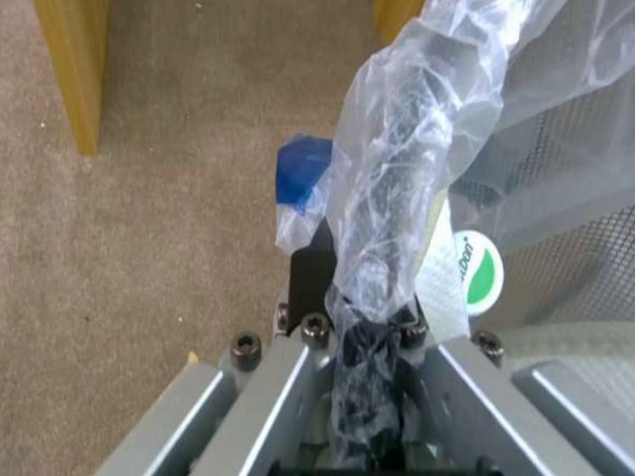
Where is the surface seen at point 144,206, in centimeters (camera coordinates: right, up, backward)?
(-27.9, 3.9, -56.0)

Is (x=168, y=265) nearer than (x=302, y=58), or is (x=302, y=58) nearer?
(x=168, y=265)

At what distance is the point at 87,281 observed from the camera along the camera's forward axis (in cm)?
48.6

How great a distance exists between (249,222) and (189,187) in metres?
0.113

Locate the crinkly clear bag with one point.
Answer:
(401, 180)

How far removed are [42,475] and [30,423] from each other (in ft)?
0.163

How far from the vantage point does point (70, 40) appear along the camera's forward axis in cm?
45.2

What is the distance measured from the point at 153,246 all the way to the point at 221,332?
15.0cm

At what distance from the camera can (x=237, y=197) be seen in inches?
24.50

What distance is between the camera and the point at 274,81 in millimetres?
772

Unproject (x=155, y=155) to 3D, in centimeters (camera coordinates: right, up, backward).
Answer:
(-28.2, 10.9, -60.5)

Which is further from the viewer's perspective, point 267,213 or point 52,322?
point 267,213

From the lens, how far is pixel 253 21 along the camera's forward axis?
0.839 m

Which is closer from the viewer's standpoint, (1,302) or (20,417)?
(20,417)

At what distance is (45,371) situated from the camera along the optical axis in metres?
0.426

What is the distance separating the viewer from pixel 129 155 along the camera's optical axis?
23.22 inches

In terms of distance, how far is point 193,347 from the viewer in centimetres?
49.3

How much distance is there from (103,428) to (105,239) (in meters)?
0.209
